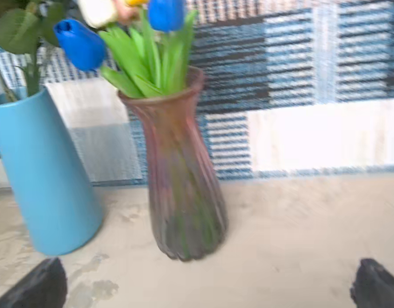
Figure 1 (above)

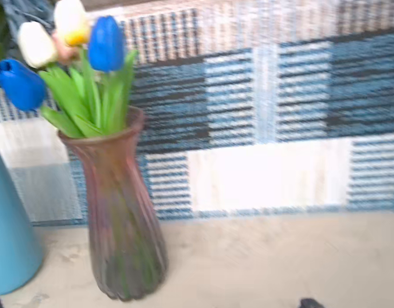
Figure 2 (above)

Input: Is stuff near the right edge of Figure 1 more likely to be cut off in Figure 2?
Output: no
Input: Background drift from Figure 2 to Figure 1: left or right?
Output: right
